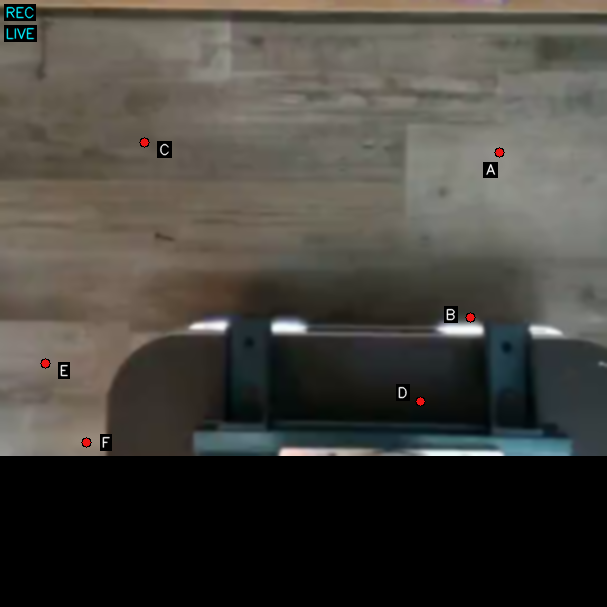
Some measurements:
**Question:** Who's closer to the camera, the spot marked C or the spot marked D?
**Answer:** The spot marked D.

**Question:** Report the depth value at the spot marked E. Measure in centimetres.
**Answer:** 101.4 cm.

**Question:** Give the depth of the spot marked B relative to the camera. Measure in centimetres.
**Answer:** 98.1 cm.

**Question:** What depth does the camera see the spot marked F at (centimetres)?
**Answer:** 101.0 cm.

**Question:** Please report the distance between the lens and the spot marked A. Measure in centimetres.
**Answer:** 98.0 cm.

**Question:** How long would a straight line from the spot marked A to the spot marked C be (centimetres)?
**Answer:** 49.9 cm.

